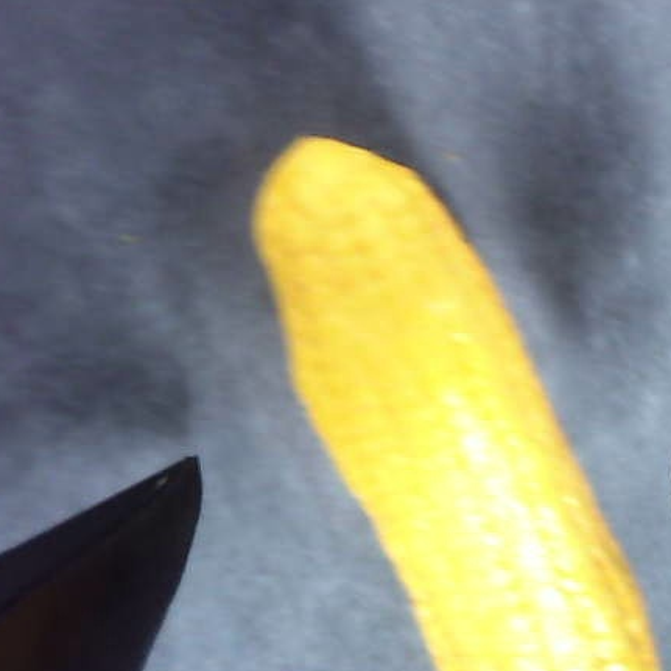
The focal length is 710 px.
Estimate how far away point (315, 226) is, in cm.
12.5
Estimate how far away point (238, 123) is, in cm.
14.4
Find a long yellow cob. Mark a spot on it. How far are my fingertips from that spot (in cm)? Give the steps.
Where the fingertips would meet: at (441, 476), depth ≈ 13.3 cm
Long yellow cob: at (446, 458), depth ≈ 12.5 cm
Forward = object depth − fingertip depth = 12.5 − 13.3 = -0.8 cm
Right of the fingertips ≈ 0.1 cm
Down from the fingertips ≈ -0.5 cm
Total distance = √(forward² + right² + down²) = √((-0.8)² + 0.1² + (-0.5)²) = 0.9 cm
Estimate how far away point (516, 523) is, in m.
0.127
